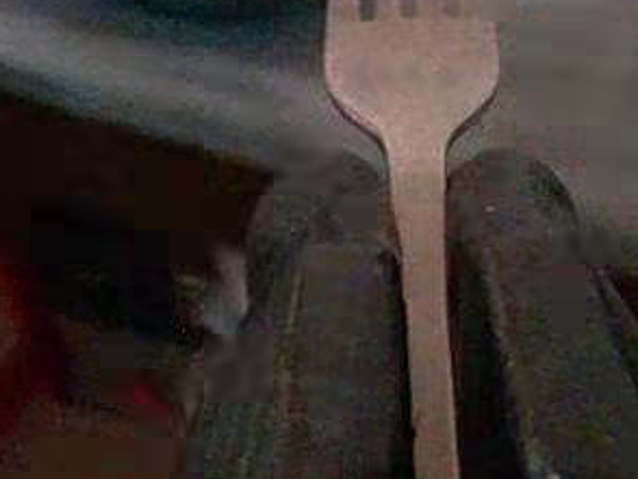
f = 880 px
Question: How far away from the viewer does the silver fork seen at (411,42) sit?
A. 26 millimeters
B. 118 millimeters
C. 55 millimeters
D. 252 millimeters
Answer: B.

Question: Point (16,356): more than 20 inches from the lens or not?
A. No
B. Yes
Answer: B.

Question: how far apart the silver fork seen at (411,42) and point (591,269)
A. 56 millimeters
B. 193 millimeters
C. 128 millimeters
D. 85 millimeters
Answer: A.

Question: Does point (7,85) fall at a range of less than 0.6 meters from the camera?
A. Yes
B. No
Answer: A.

